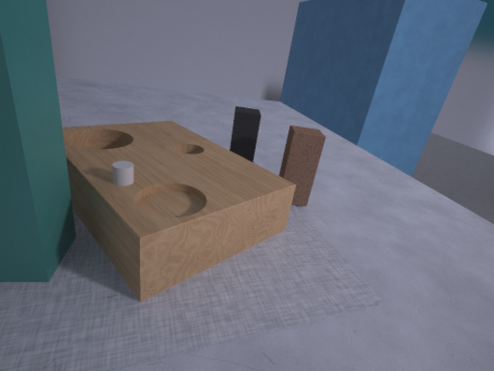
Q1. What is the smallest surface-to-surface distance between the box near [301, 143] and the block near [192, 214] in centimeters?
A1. 3.1 centimeters

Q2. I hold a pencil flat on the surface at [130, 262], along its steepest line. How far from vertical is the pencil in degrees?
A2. 0°

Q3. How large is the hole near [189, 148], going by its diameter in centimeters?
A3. 2.7 centimeters

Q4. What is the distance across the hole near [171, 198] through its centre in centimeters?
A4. 4.3 centimeters

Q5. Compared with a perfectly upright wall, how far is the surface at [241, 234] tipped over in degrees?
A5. 0°

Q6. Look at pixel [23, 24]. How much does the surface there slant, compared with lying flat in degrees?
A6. 90°

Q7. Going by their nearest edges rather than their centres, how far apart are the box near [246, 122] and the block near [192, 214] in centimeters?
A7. 2.4 centimeters

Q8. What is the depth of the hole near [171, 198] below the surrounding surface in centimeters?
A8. 0.6 centimeters

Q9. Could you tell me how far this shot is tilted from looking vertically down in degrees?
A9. 64°

